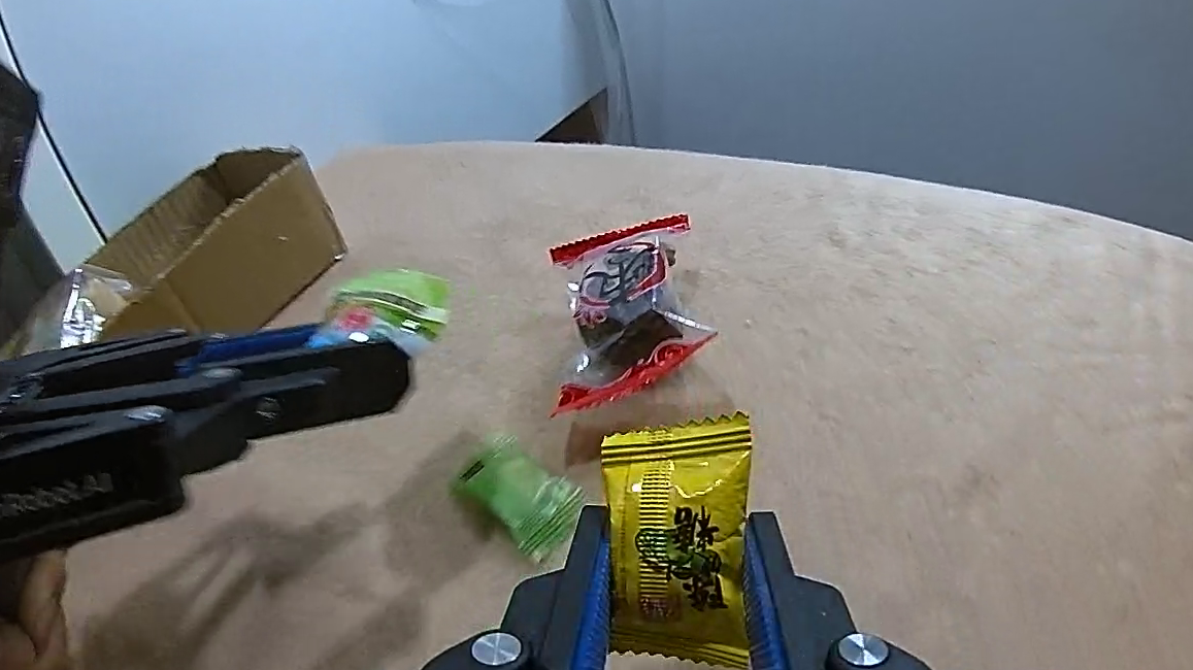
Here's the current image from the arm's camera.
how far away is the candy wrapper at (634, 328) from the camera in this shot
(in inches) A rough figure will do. 8 in
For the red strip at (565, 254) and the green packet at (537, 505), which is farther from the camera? The red strip
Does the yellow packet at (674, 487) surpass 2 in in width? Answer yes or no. No
